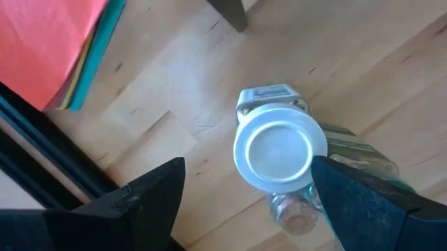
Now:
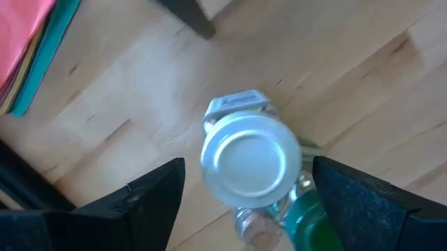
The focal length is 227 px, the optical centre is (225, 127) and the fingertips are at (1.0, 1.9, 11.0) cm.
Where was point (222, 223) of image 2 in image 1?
[257, 208]
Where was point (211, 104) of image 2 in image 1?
[243, 95]
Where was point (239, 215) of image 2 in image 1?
[274, 199]
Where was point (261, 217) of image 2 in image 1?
[296, 201]
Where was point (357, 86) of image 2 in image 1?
[395, 71]
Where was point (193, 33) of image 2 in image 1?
[227, 26]
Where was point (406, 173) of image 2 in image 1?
[442, 164]
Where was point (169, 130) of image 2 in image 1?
[205, 120]
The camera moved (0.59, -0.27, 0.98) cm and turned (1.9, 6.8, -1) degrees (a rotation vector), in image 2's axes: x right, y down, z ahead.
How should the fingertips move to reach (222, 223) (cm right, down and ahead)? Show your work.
Same point in image 1: (257, 208)
Lens distortion: small
With the camera's turn undone = (257, 208) rotated by (-1.9, -6.8, 1) degrees = (229, 216)
Shift in x = 229 − 222 = 7 px, too small to triangulate
Depth ≈ 23.5 cm
Right of the camera = (x − centre x) × depth / focal length = (222 − 225) × 23.5 / 227 = -0.3 cm
Down from the camera = (y − centre y) × depth / focal length = (223 − 127) × 23.5 / 227 = 9.9 cm
From the fingertips = (right, down, depth) − fingertips = (-0.3, 9.9, 23.5) − (1.0, 1.9, 11.0) = (-1.3, 8.0, 12.5) cm
Between the fingers? no
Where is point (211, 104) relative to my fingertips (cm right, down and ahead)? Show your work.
Same point in image 1: (243, 95)
Lens distortion: small
With the camera's turn undone = (243, 95) rotated by (-1.9, -6.8, 1) degrees = (216, 103)
Shift in x = 216 − 211 = 5 px, too small to triangulate
Depth ≈ 17.6 cm
Right of the camera = (x − centre x) × depth / focal length = (211 − 225) × 17.6 / 227 = -1.1 cm
Down from the camera = (y − centre y) × depth / focal length = (104 − 127) × 17.6 / 227 = -1.8 cm
From the fingertips = (right, down, depth) − fingertips = (-1.1, -1.8, 17.6) − (1.0, 1.9, 11.0) = (-2.1, -3.7, 6.6) cm
Between the fingers? no
